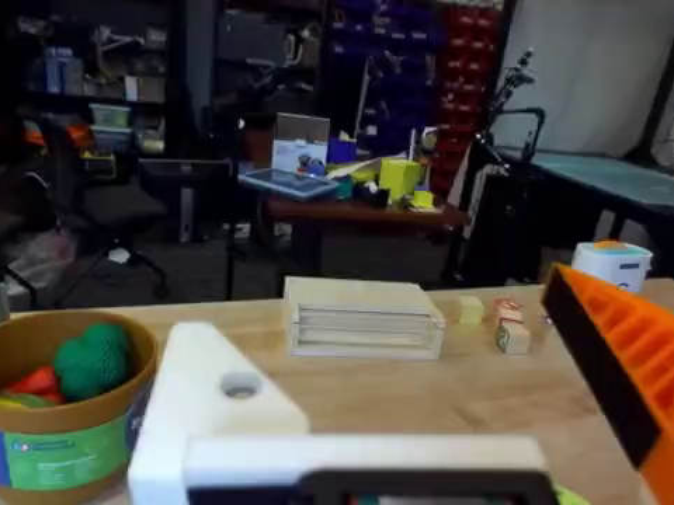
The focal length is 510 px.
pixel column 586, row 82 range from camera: 280.9 centimeters
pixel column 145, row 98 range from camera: 368.3 centimeters
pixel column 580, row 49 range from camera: 277.3 centimeters
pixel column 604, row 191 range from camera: 190.9 centimeters
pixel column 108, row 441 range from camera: 35.3 centimeters
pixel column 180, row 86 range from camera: 372.6 centimeters
